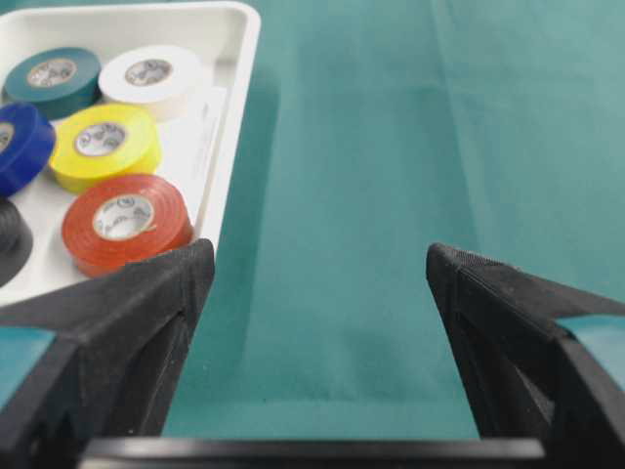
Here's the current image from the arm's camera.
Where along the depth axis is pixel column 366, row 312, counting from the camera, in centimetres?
approximately 33.8 cm
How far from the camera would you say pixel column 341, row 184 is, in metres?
approximately 0.405 m
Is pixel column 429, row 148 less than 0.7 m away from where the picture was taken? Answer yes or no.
yes
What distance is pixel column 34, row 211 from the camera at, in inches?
approximately 16.0 in
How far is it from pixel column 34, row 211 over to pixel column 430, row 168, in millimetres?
approximately 261 mm
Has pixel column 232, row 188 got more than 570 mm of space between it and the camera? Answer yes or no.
no
